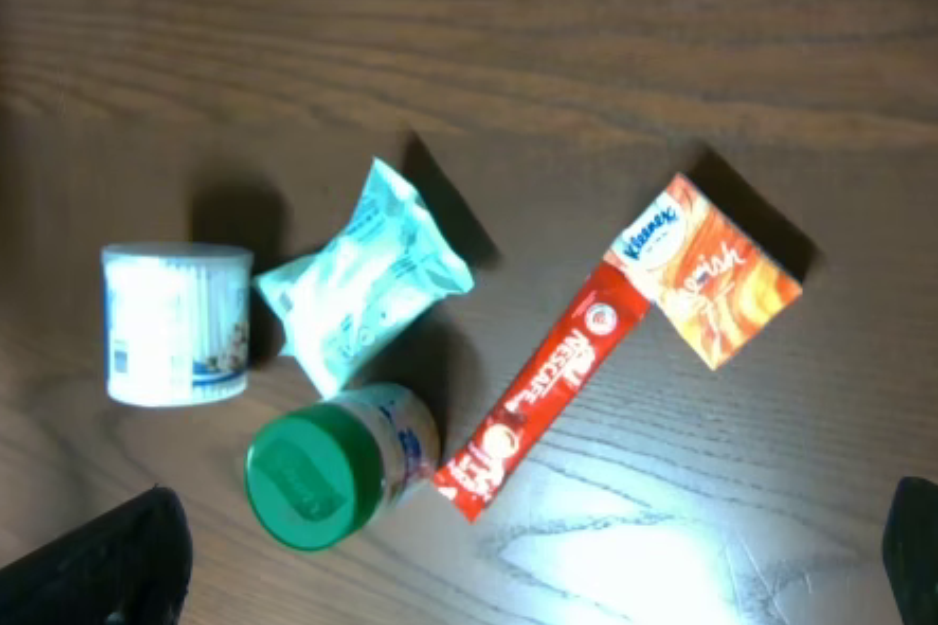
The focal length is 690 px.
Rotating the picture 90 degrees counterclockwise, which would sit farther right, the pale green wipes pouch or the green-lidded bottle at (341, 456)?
The green-lidded bottle
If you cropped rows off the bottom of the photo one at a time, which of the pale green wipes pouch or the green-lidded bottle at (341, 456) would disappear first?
The green-lidded bottle
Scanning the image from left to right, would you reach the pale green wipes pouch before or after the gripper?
Before
